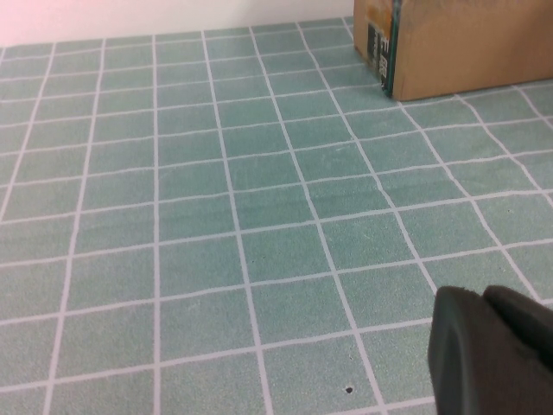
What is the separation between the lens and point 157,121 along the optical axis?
423 millimetres

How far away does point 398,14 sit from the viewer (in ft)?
1.242

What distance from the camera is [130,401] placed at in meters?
0.239

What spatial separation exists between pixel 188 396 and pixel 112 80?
33.4cm

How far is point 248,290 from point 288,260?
30 mm

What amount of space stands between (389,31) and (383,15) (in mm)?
18

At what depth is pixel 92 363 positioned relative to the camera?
255 mm

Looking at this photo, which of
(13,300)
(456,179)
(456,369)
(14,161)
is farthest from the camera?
(14,161)

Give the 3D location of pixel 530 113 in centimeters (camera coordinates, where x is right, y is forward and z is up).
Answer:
(19.6, 40.4, 8.1)

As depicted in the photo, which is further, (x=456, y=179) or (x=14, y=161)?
(x=14, y=161)

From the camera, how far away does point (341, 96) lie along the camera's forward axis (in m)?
0.439

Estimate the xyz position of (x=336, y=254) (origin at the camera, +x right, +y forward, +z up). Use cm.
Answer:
(3.6, 30.2, -2.0)

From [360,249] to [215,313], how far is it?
0.092 m

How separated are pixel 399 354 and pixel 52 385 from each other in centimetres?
16.4

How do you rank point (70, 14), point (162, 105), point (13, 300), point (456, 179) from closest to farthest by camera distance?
point (13, 300) < point (456, 179) < point (162, 105) < point (70, 14)

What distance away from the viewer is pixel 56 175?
373 millimetres

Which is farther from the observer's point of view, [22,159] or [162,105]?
[162,105]

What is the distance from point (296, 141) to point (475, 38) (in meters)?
0.153

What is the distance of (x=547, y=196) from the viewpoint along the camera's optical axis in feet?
1.084

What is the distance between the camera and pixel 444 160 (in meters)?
0.364

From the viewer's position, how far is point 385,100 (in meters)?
0.428

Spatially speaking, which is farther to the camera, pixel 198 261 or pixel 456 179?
pixel 456 179

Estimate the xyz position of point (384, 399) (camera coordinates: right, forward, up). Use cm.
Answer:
(4.9, 23.4, -8.0)
